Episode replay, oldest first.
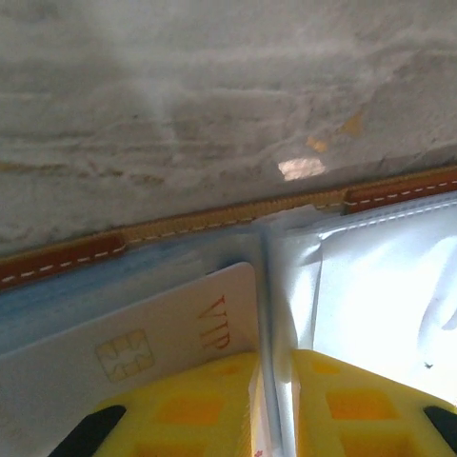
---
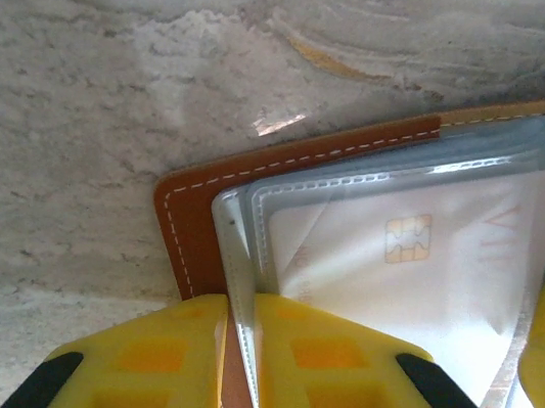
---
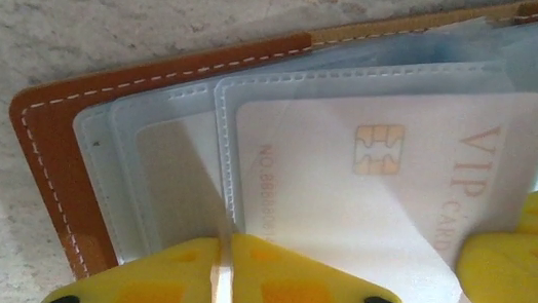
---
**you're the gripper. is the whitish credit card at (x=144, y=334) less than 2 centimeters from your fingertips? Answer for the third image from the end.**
no

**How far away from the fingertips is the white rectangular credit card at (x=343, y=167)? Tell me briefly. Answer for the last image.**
About 3.6 centimeters.

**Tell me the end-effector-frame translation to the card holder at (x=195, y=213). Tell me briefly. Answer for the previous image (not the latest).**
It's 0.8 centimeters to the left, 3.0 centimeters up and 0.3 centimeters back.

